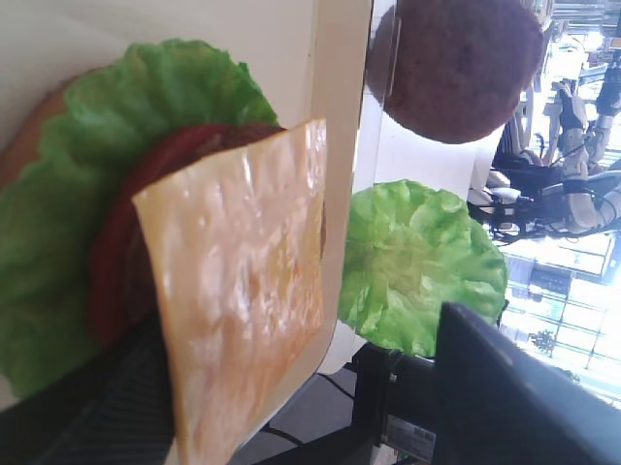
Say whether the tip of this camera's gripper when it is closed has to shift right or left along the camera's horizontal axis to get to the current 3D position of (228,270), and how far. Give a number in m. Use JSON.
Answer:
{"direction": "left", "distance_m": 0.021}

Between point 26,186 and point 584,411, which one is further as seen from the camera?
point 26,186

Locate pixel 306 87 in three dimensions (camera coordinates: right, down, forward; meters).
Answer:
(-0.003, -0.062, 0.236)

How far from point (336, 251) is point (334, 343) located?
0.121m

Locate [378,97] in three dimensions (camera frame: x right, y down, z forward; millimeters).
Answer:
(36, -62, 255)

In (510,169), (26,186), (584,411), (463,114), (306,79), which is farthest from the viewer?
(510,169)

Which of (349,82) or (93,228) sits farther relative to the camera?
(349,82)

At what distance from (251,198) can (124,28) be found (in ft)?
0.226

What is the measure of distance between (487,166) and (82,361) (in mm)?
1077

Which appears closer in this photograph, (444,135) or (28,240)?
(28,240)

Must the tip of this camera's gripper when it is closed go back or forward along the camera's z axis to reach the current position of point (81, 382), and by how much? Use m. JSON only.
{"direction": "back", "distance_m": 0.041}

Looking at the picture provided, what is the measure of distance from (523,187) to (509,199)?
0.255 ft

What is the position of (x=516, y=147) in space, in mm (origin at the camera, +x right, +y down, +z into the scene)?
(767, -242, 1792)

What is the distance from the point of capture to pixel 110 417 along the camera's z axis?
0.254ft

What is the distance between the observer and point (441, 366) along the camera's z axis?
11.9cm

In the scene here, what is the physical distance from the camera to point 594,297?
178.92 inches

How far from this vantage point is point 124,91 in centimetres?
12.3

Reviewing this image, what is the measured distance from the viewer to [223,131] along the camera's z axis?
13.9 centimetres

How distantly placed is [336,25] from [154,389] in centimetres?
18.9

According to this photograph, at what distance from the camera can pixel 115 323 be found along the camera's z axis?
0.123m

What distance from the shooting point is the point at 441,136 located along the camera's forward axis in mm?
274

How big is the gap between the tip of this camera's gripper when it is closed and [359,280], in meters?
0.200

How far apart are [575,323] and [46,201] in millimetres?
5336

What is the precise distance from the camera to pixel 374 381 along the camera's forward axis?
475mm

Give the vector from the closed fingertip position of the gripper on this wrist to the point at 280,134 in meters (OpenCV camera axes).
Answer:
(-0.010, -0.051, 0.017)

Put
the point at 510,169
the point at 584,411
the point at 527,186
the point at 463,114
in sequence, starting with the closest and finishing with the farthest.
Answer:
the point at 584,411 → the point at 463,114 → the point at 527,186 → the point at 510,169

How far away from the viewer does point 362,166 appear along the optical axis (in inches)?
10.11
